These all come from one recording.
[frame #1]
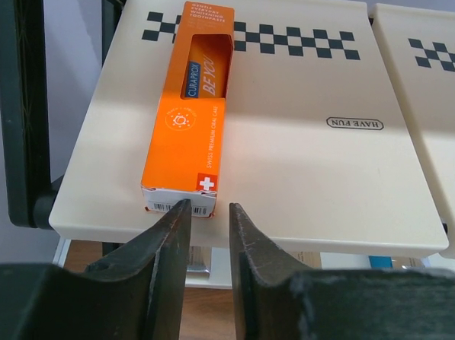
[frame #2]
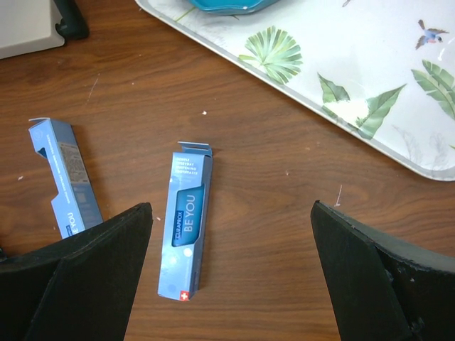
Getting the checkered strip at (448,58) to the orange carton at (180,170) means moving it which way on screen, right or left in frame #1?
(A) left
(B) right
A

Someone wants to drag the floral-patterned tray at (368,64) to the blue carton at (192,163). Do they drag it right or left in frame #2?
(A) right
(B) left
B

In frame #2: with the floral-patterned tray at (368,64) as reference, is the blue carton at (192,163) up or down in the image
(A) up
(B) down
B

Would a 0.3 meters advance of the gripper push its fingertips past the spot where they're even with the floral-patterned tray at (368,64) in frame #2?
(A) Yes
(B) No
A

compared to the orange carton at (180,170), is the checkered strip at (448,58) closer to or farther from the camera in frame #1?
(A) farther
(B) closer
A

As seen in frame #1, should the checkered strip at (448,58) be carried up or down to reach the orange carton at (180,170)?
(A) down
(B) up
A

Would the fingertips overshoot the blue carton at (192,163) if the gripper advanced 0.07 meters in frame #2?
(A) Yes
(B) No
B

